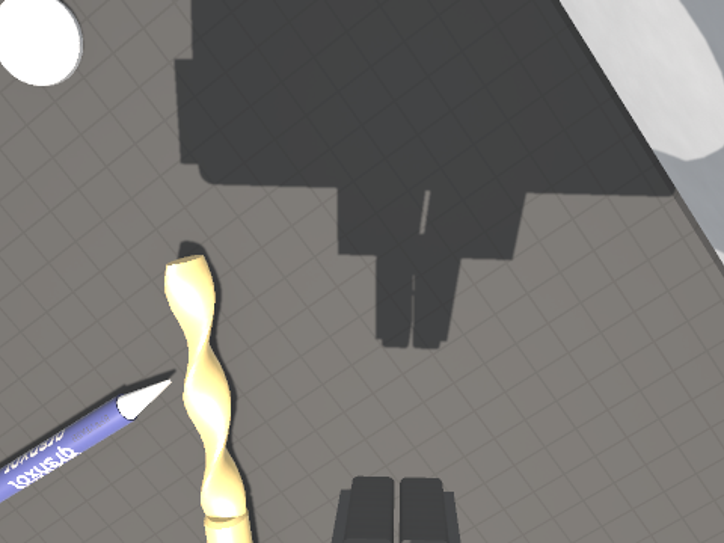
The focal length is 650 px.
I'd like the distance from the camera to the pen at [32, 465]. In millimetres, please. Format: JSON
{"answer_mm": 167}
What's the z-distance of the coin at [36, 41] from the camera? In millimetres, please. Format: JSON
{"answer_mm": 148}
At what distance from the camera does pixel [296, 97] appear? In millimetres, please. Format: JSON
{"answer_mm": 148}
